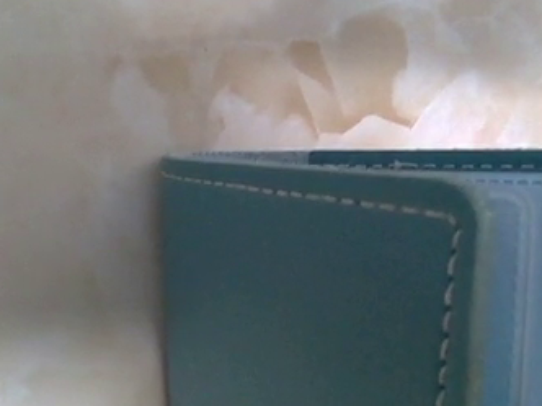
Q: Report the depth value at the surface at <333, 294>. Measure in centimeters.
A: I'd estimate 8.3 centimetres.
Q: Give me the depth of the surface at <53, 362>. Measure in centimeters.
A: 10.9 centimetres.
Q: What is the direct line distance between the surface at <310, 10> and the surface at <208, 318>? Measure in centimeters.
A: Just about 7.3 centimetres.
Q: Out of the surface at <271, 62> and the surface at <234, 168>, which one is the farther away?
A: The surface at <271, 62>.
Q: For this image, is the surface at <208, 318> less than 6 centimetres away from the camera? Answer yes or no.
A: No.
